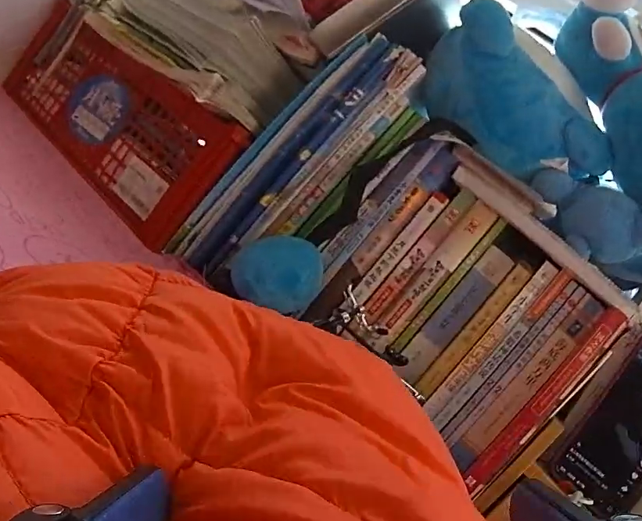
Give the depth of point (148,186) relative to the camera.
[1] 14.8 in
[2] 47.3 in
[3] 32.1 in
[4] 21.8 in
4
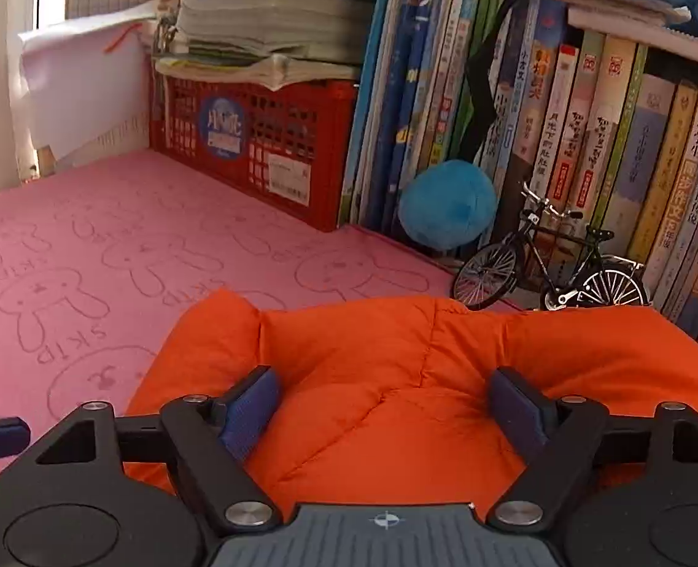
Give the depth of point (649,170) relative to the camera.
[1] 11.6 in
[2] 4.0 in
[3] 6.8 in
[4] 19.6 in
1
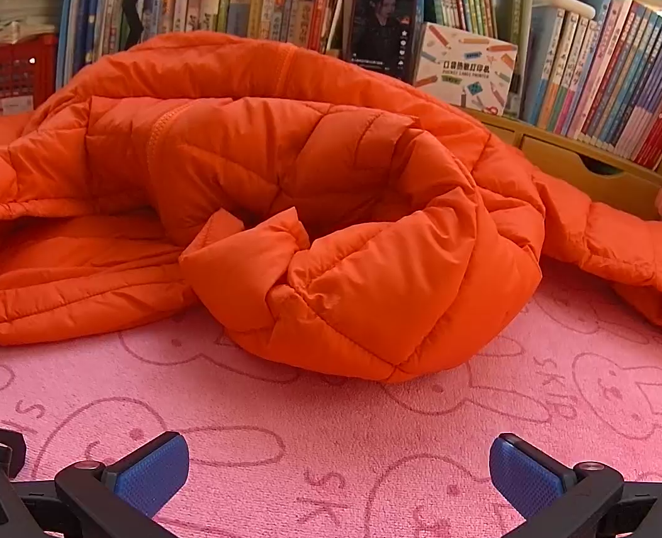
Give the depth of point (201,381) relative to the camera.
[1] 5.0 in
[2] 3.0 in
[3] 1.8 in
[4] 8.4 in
4
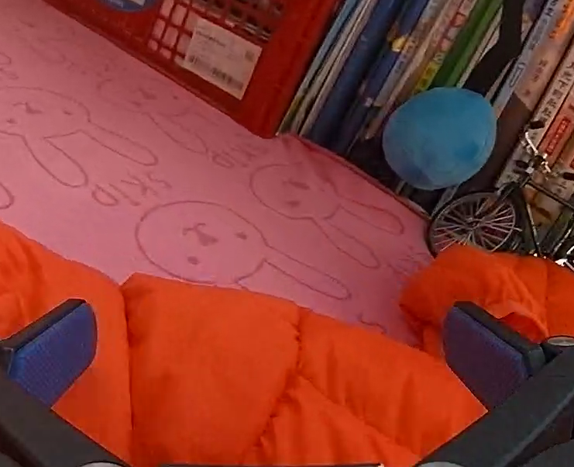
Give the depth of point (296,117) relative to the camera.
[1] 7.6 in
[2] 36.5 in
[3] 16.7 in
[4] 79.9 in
3
